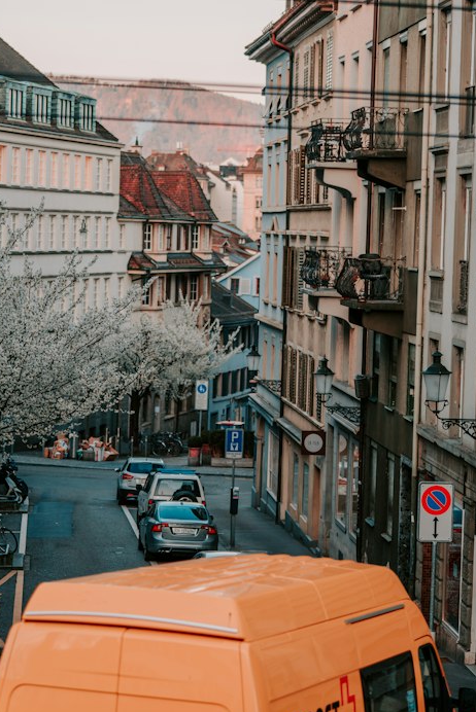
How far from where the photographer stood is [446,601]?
32.6 meters

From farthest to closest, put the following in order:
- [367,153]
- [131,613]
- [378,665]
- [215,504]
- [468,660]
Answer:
[215,504]
[367,153]
[468,660]
[378,665]
[131,613]

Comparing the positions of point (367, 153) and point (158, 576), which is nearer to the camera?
point (158, 576)

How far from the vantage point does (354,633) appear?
11.5 metres

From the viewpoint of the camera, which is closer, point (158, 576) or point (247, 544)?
point (158, 576)

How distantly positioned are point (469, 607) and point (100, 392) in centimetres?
744

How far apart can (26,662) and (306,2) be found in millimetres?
39960

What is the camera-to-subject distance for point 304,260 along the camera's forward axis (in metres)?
50.6

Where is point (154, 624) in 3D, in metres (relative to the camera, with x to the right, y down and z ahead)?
(-0.47, 1.49, 9.79)

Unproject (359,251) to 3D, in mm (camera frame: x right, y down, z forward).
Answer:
(3097, -2682, 45564)

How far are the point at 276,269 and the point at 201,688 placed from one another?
175 feet

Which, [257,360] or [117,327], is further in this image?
[257,360]

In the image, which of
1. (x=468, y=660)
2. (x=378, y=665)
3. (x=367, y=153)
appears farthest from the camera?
(x=367, y=153)

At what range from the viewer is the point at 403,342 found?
38.2 meters

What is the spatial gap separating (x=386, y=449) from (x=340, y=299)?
5705mm

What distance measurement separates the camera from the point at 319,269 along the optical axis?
153ft

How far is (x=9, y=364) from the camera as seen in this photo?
1069 inches

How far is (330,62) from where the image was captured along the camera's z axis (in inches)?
2024

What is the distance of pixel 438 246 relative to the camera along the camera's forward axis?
3503cm

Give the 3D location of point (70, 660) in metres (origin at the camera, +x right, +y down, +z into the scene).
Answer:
(-0.94, 1.71, 9.86)

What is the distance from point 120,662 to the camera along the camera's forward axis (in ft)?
32.0

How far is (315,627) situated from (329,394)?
38148mm

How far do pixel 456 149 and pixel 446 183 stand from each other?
1161mm
